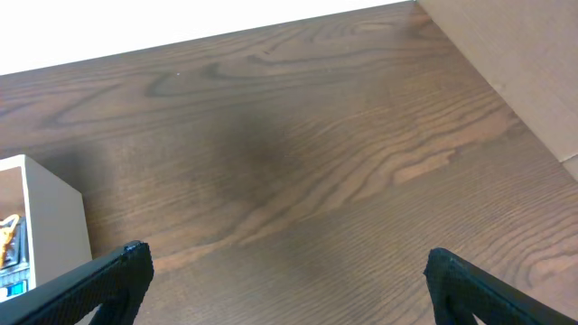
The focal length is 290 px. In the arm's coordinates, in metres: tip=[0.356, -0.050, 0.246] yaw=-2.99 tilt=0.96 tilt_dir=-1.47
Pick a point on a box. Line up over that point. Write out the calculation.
Box: at (39, 198)
Spot straight below the gripper: (268, 311)
Error right in the image ≈ -0.210 m
Error up in the image ≈ 0.081 m
Image right, in the arm's axes = (cos(yaw), sin(yaw)) = (cos(-2.99), sin(-2.99)) = (-0.989, -0.151)
Image up, in the arm's axes = (-sin(yaw), cos(yaw)) = (0.151, -0.989)
Move = error right * image right + error up * image up = -0.210 * (-0.989, -0.151) + 0.081 * (0.151, -0.989) = (0.220, -0.048) m
Goal = tip + move = (0.356, -0.050) + (0.220, -0.048) = (0.576, -0.098) m
Distance to move = sqrt(0.220^2 + (-0.048)^2) = 0.225 m
Already lined up (within 0.02 m)? 0.225 >= 0.02, so no
